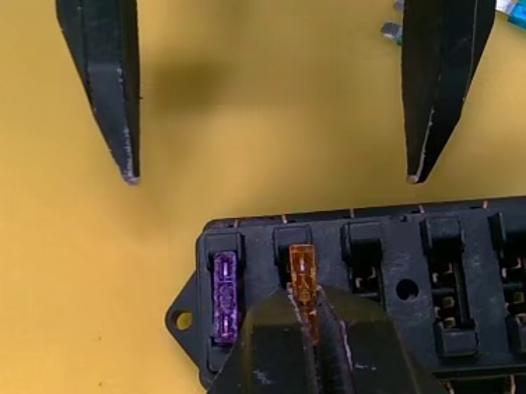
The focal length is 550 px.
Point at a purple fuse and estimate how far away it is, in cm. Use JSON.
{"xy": [227, 302], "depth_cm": 11.9}
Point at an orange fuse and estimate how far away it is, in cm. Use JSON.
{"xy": [302, 267], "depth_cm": 11.2}
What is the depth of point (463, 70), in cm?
12.9
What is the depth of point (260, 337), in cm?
7.5
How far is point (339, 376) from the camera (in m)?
0.072
